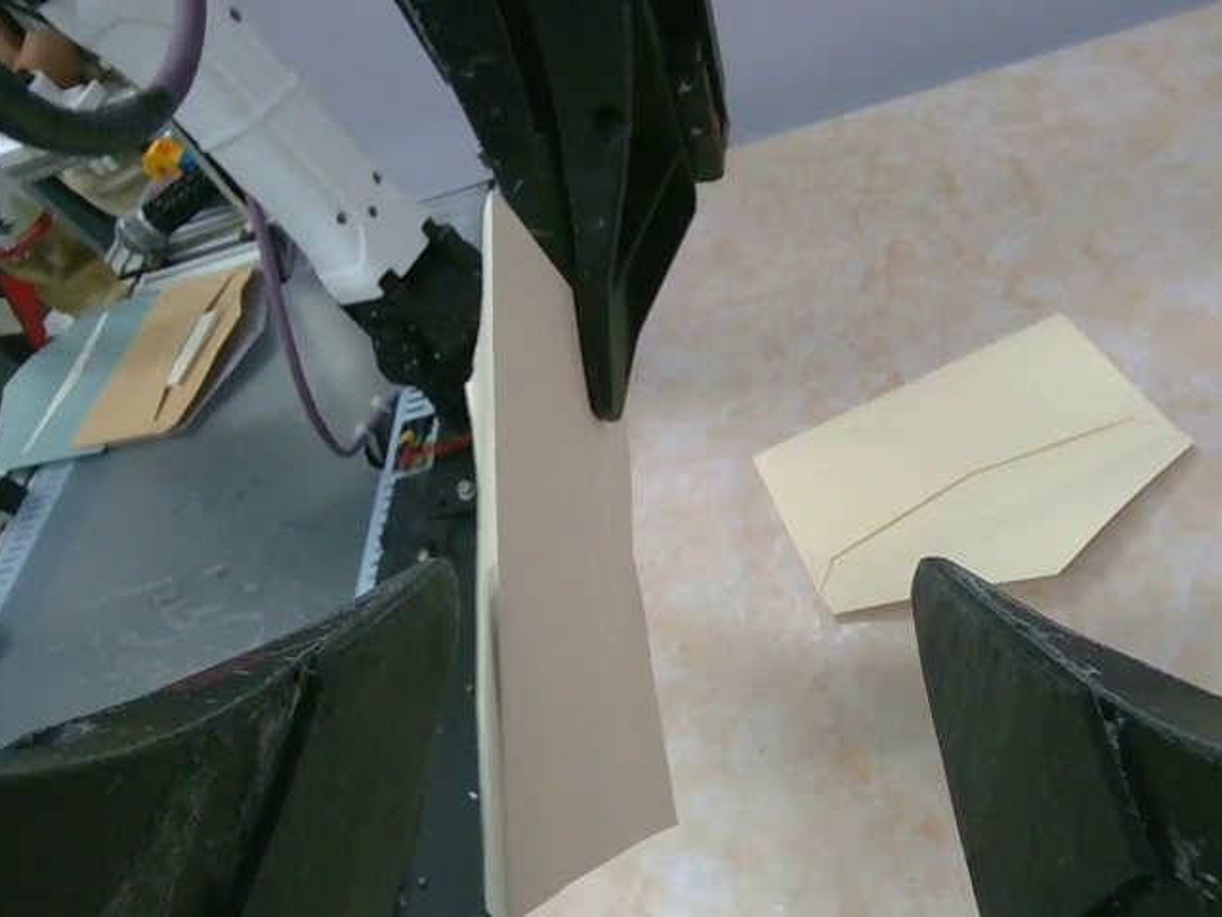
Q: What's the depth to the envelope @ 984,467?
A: 18.9 inches.
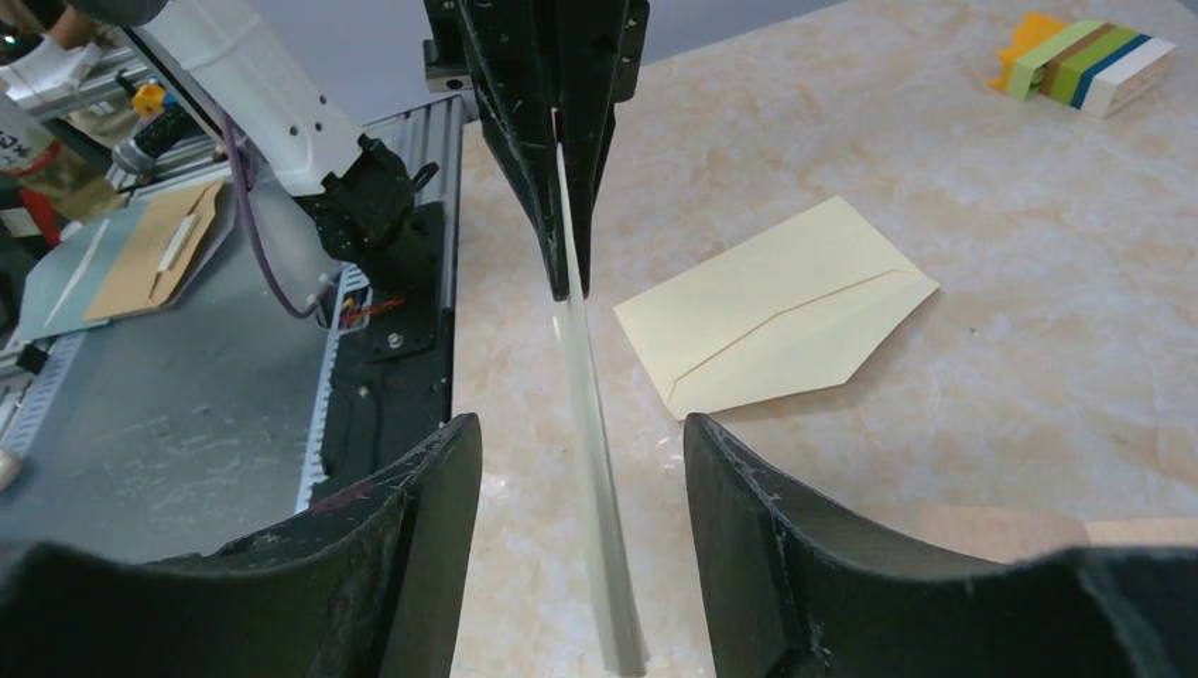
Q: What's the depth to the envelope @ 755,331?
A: 18.6 inches.
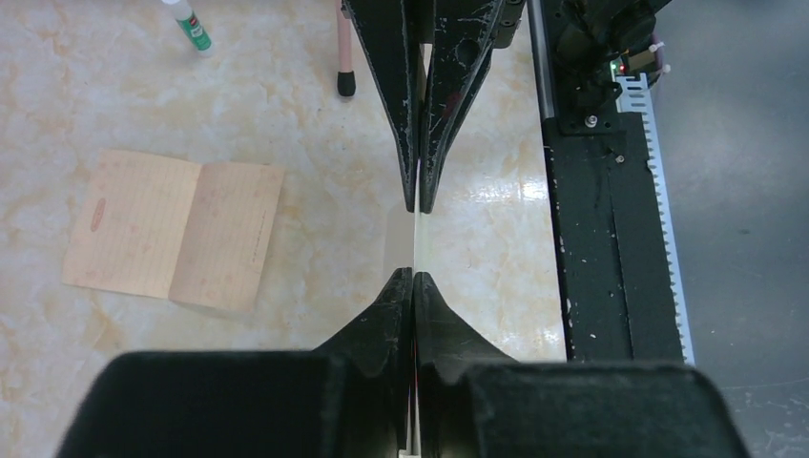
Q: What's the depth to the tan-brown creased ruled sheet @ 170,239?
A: 16.1 inches.
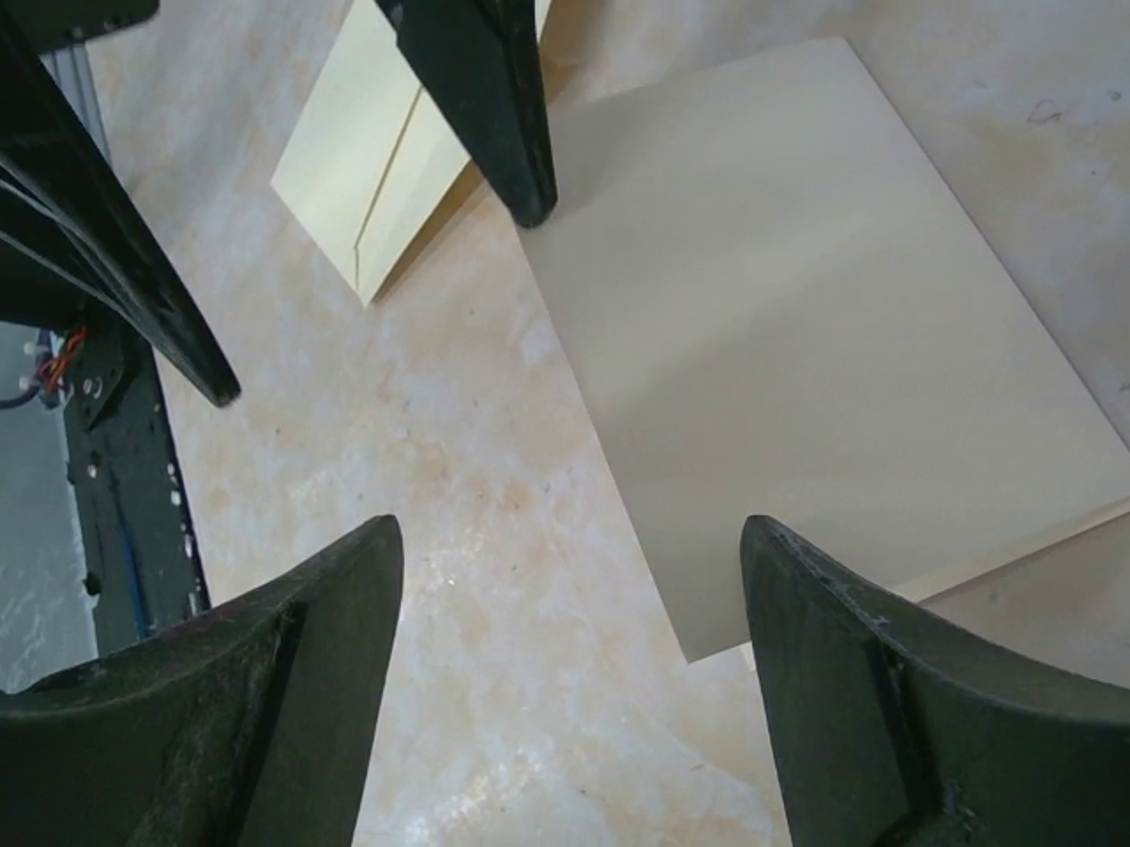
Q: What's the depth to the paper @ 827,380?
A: 6.7 inches.
